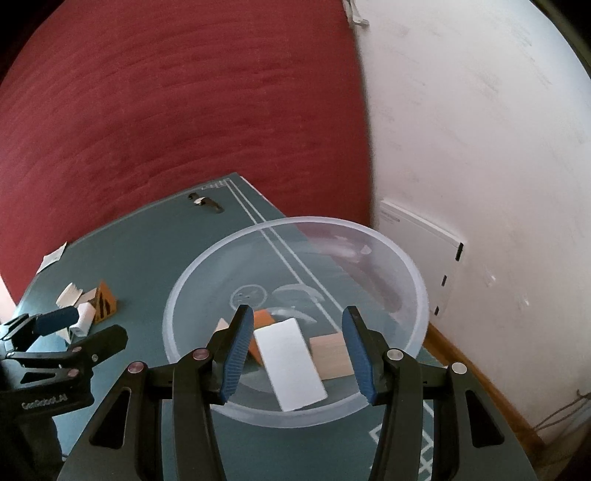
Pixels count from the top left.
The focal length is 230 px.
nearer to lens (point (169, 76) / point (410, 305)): point (410, 305)
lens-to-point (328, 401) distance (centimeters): 12.9
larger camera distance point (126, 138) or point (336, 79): point (336, 79)
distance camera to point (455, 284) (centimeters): 62.2
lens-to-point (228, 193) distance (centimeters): 49.5
